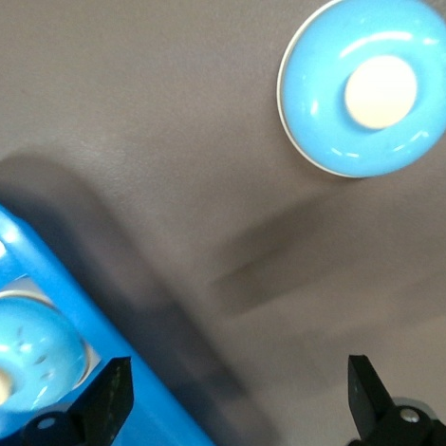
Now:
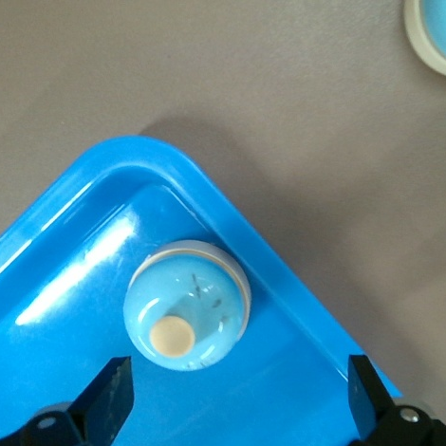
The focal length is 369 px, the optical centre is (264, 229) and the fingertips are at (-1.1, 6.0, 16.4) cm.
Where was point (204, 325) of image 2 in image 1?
[22, 381]
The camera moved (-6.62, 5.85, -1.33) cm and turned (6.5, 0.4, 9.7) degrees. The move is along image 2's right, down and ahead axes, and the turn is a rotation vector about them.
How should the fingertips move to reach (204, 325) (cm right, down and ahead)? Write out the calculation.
In image 1: (22, 381)
Lens distortion: small
With the camera's turn undone = (22, 381) rotated by (-6.5, -0.4, -9.7) degrees = (38, 476)
Disparity in x = 38 − 204 = -166 px
Pixels from centre = 38 − 264 = -226 px
Depth = (focal length × move right − pixels from centre × move ahead) ÷ disparity = (369 × (-6.62) − (-226) × (-1.33)) ÷ (-166) = (-2442.78 − 300.58) ÷ (-166) = -2743.36 ÷ (-166) = 16.5 cm
Right of the camera = (x − centre x) × depth ÷ focal length = (204 − 264) × 16.5 ÷ 369 = -2.7 cm
Down from the camera = (y − centre y) × depth ÷ focal length = (325 − 229) × 16.5 ÷ 369 = 4.3 cm
From the fingertips = (right, down, depth) − fingertips = (-2.7, 4.3, 16.5) − (-1.1, 6.0, 16.4) = (-1.6, -1.7, 0.1) cm
Between the fingers? maybe
